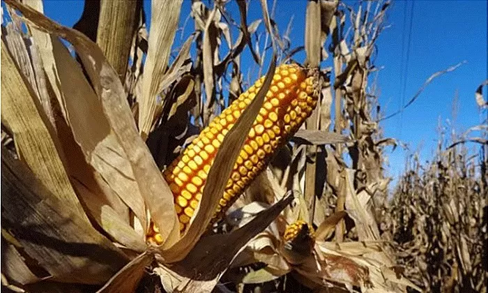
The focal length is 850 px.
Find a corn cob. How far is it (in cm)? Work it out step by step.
Location: (255, 148)
Edges: (148, 234), (315, 71)
Size in the image = √((315 - 148)² + (234 - 71)²) = 233 px
Physical size ≈ 18.1 cm
Depth = focal length × physical size / size in the image = 850 × 18.1 / 233 = 66.0 cm
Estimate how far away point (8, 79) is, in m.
0.562
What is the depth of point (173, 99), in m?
0.789
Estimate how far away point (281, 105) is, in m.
0.662
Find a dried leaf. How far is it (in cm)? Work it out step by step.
Location: (95, 132)
Edges: (53, 39), (143, 226)
Size in the image = √((143 - 53)² + (226 - 39)²) = 208 px
Physical size ≈ 15.0 cm
Depth = focal length × physical size / size in the image = 850 × 15.0 / 208 = 61.3 cm
